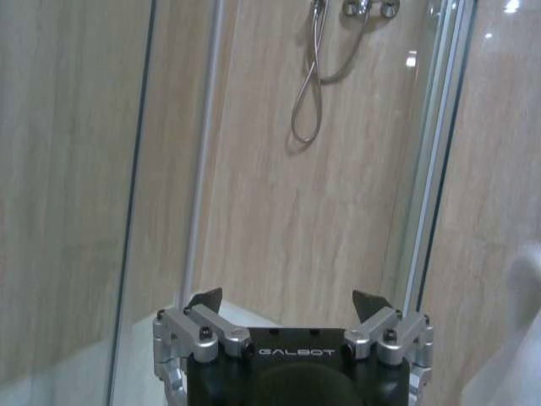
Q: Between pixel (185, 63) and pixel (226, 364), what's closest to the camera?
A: Pixel (226, 364)
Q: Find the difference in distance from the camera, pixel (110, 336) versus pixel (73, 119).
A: 17.8 centimeters
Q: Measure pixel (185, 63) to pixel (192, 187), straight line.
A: 33.7 centimeters
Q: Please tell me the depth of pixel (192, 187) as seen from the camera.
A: 102.7 centimeters
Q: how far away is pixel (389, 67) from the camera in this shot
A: 106.4 centimeters
